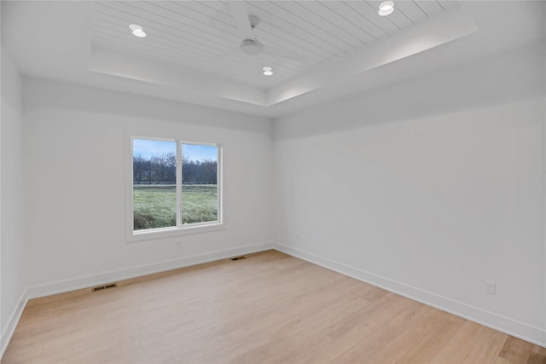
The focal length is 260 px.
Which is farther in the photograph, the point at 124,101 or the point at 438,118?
the point at 124,101

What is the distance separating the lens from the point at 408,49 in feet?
8.35

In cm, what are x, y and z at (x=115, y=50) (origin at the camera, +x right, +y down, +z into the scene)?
(-176, -147, 296)

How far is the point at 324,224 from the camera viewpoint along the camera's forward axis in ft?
13.7

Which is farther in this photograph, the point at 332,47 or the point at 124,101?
the point at 124,101

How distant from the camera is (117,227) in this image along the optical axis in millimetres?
3566

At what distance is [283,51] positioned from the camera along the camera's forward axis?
2.34m

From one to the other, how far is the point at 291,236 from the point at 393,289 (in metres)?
1.96

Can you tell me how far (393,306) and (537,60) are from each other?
8.73ft

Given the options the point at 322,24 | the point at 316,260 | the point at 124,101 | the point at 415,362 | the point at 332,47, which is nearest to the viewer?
the point at 415,362

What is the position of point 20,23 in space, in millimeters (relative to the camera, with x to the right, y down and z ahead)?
(-1877, -1182, 1969)

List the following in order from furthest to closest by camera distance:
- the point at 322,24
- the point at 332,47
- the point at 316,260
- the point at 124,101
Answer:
the point at 316,260, the point at 124,101, the point at 332,47, the point at 322,24

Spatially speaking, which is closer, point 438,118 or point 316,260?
point 438,118

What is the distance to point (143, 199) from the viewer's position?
393 centimetres

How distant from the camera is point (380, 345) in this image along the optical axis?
7.29 ft

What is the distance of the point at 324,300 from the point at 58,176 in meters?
3.47

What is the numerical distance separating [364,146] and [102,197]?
3553 mm

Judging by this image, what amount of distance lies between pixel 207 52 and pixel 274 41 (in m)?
0.81

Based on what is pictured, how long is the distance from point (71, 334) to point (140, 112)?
2.71m

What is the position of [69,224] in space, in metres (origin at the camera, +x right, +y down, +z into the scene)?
(-2.50, 0.52, 3.25)

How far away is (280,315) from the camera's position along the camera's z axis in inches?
105

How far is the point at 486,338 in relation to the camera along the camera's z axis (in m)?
2.33

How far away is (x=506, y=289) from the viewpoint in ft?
7.99
